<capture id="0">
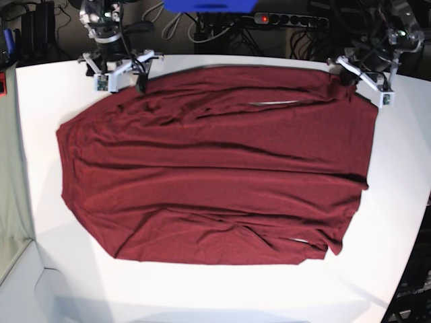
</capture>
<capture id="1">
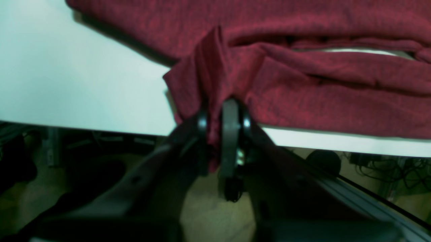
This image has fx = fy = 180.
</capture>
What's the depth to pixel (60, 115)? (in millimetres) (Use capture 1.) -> Approximately 126 mm.
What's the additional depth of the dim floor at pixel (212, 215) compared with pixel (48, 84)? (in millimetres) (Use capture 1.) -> Approximately 883 mm.
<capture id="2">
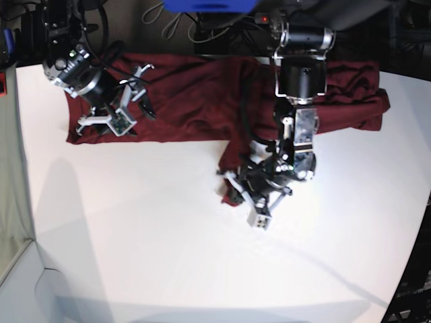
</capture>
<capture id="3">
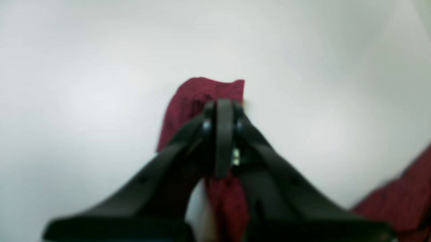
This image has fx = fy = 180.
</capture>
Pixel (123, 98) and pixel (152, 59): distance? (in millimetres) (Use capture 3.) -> Approximately 35 mm.
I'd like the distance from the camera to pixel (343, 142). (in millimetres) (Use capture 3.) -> Approximately 165 mm.
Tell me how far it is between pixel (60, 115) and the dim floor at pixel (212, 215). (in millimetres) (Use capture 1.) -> Approximately 1020 mm.
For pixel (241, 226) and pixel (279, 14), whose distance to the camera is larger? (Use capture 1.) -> Pixel (241, 226).
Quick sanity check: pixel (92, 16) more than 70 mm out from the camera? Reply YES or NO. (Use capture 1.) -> YES.
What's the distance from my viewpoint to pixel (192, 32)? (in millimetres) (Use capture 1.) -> Approximately 129 mm.
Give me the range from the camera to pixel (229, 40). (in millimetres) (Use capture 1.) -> Approximately 131 mm.
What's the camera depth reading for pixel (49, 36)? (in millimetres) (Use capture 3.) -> Approximately 117 mm.
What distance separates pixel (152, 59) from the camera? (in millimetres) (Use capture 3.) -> Approximately 132 mm.
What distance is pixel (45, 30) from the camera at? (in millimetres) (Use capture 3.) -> Approximately 117 mm.
